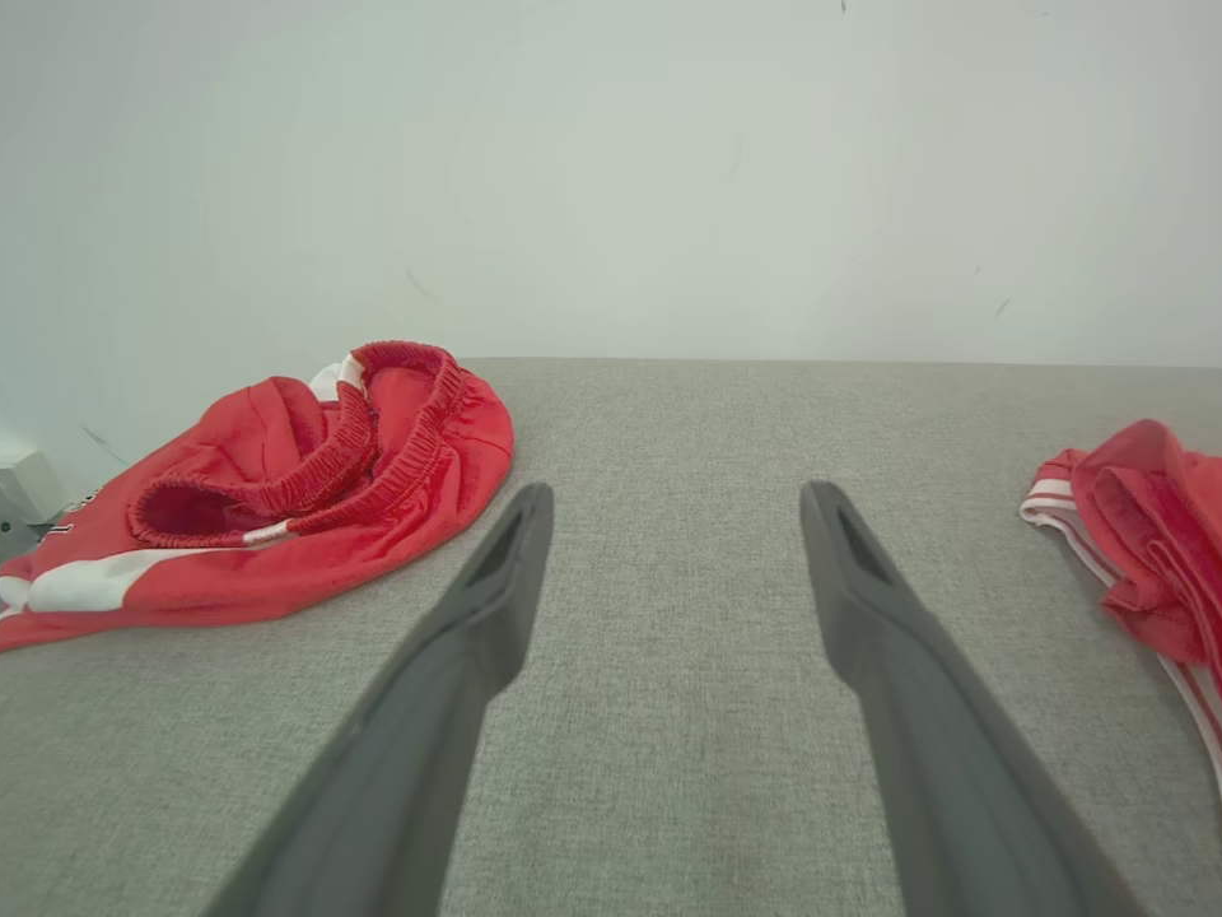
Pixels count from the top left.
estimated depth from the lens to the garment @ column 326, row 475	11.4 inches.
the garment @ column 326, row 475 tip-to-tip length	9.9 inches.
